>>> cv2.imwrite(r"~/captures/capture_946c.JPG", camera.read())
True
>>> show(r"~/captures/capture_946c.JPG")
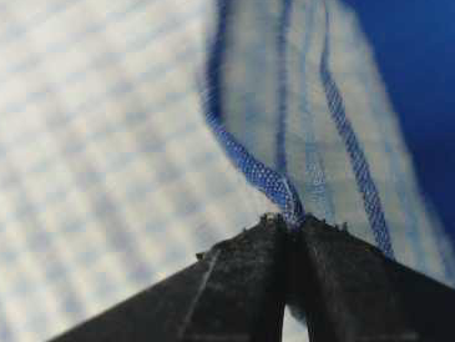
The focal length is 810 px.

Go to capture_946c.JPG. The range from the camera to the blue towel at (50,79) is 29.4 cm.
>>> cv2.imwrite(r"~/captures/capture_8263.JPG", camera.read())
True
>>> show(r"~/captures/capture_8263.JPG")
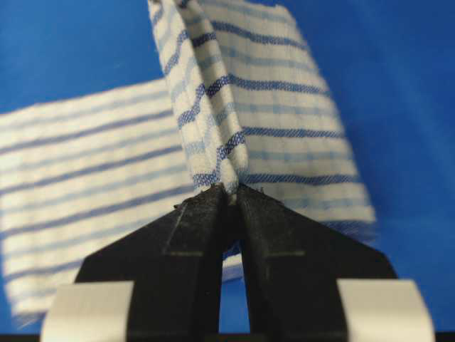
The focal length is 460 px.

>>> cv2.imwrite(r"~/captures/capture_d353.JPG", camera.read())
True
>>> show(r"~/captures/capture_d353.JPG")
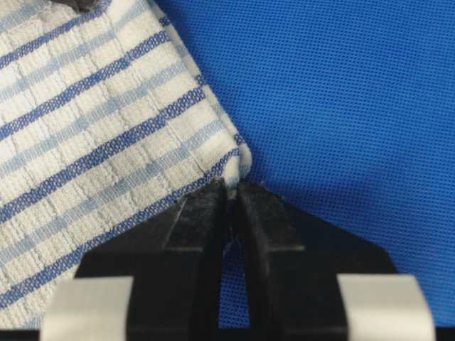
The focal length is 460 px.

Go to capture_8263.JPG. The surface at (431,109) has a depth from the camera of 28.1 cm.
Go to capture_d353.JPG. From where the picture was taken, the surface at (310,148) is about 16.5 cm away.
